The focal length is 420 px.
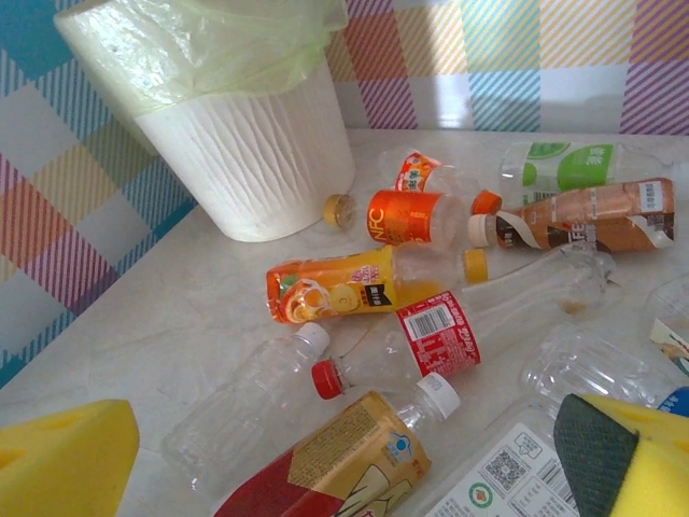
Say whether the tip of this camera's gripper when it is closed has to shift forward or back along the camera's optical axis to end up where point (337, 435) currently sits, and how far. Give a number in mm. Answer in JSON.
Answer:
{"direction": "forward", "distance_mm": 180}

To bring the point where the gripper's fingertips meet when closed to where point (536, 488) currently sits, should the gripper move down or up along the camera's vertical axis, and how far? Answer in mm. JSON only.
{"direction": "down", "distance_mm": 89}

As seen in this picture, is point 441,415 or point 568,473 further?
point 441,415

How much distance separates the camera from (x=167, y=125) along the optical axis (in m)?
0.426

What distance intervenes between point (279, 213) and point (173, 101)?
0.571ft

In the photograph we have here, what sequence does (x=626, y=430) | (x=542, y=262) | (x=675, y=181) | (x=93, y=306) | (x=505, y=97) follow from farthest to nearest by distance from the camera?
(x=93, y=306) → (x=505, y=97) → (x=675, y=181) → (x=542, y=262) → (x=626, y=430)

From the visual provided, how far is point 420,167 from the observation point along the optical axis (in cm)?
46.6

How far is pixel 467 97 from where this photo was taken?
1.856 ft

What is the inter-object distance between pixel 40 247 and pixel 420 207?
1.724 feet

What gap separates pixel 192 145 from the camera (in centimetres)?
44.4

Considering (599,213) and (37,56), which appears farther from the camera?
(37,56)

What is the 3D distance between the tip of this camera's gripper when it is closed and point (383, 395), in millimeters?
222

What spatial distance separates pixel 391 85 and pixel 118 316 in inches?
19.51

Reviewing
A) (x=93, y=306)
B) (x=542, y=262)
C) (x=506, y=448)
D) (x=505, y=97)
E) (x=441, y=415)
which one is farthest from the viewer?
(x=93, y=306)

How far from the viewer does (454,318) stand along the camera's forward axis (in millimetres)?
310

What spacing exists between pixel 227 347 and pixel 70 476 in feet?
1.265

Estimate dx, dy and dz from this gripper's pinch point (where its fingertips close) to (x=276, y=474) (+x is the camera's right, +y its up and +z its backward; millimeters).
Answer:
(-42, -102, -175)

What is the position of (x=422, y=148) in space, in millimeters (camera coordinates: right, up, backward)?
(117, 157, -595)

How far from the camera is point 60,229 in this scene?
599 mm

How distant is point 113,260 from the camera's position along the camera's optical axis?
0.670m

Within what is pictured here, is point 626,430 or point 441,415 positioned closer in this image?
point 626,430

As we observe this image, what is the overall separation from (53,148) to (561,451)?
681 millimetres

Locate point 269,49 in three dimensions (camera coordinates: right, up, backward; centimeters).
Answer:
(-6.6, 20.0, -39.8)

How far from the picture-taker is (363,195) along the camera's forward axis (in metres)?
0.563

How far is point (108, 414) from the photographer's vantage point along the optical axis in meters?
0.084

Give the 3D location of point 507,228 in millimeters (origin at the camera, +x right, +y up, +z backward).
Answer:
(158, 29, -396)

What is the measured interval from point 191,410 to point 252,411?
0.228 ft
